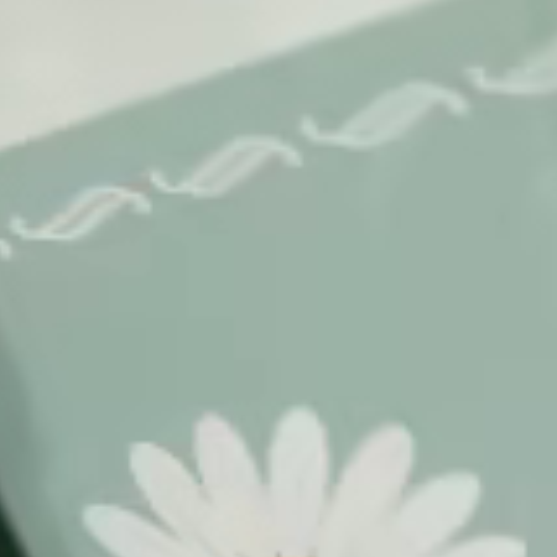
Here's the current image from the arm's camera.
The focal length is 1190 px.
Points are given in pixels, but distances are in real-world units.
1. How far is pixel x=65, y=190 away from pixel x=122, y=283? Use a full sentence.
A straight line from pixel x=65, y=190 to pixel x=122, y=283 would be 24 millimeters long.
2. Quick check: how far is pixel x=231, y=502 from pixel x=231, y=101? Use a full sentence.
As the crow flies, pixel x=231, y=502 to pixel x=231, y=101 is 94 millimeters.
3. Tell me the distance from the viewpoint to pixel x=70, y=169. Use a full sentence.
The distance from the camera to pixel x=70, y=169 comes out to 271 millimeters.
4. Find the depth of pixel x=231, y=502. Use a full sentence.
The depth of pixel x=231, y=502 is 285 millimeters.
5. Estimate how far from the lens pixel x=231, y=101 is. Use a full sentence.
The estimated depth of pixel x=231, y=101 from the camera is 262 millimeters.
